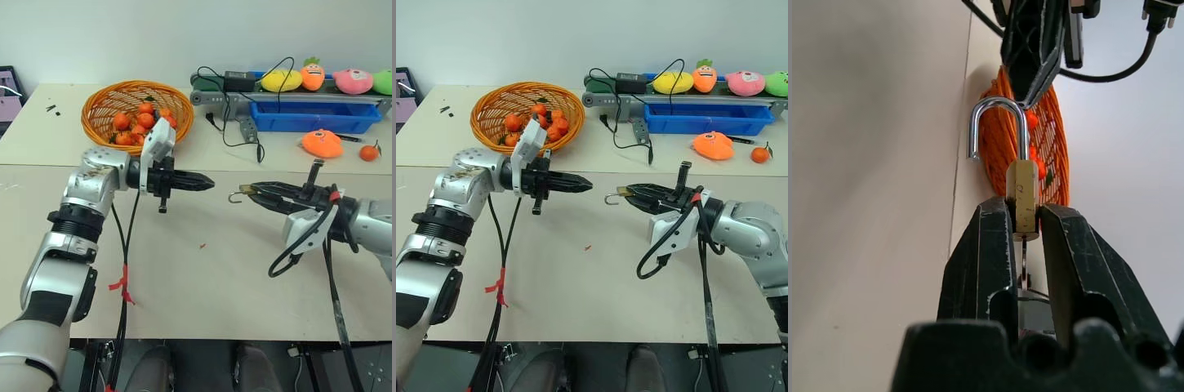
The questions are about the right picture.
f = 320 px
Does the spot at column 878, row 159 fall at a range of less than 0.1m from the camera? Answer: No.
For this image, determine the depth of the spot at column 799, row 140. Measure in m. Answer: ~0.193m.
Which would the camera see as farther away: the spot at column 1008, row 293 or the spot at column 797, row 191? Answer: The spot at column 797, row 191.
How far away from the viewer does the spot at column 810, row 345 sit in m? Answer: ~0.181m.
